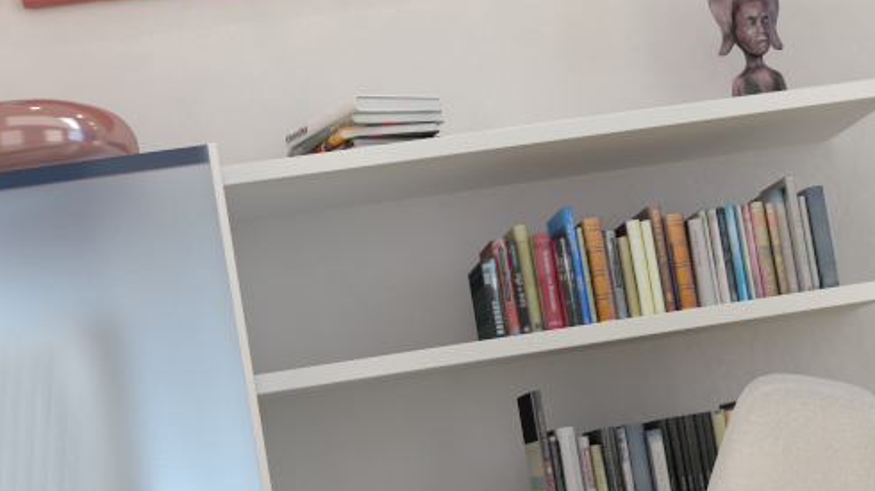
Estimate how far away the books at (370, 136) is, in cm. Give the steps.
Edges: (319, 144), (439, 126)
Physical span ≈ 28.5 cm
Apparent span = √((439 − 319)² + (144 − 126)²) = 121 px
Focal length ≈ 1580 px
Distance = focal length × physical span / apparent span = 1580 × 28.5 / 121 = 372.1 cm
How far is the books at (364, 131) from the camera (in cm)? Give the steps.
Edges: (296, 140), (442, 120)
Physical span ≈ 34.9 cm
Apparent span = √((442 − 296)² + (140 − 120)²) = 147 px
Distance = focal length × physical span / apparent span = 1580 × 34.9 / 147 = 375.1 cm
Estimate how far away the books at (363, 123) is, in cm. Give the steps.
Edges: (284, 137), (441, 114)
Physical span ≈ 37.5 cm
Apparent span = √((441 − 284)² + (137 − 114)²) = 159 px
Distance = focal length × physical span / apparent span = 1580 × 37.5 / 159 = 372.6 cm
